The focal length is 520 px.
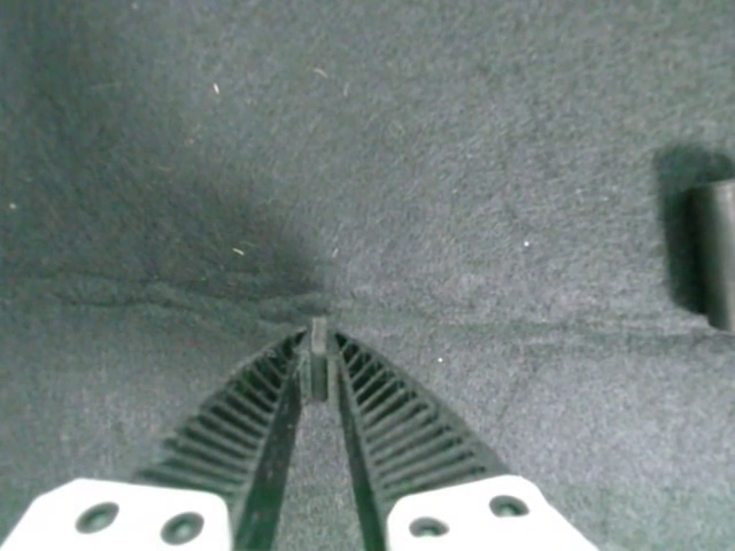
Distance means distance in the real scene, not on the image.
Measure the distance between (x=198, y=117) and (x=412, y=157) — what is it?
5.2cm

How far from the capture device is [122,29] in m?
0.12

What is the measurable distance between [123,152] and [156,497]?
0.09 meters

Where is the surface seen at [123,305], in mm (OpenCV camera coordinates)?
(-59, 9, 132)

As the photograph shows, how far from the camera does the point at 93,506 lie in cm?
7.2

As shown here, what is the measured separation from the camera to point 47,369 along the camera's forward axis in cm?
13.5

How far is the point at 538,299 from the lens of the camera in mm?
126

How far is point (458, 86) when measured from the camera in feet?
0.40

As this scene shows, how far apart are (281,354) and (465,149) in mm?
63

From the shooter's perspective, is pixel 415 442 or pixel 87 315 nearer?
pixel 415 442

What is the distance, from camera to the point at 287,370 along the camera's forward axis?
0.11m

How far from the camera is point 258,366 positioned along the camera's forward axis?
0.11 metres

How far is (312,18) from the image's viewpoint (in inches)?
4.73

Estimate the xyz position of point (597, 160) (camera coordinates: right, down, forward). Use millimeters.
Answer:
(56, -25, 121)

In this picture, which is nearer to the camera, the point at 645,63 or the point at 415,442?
the point at 415,442

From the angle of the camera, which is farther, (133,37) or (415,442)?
(133,37)

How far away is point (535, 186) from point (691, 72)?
4.3 centimetres
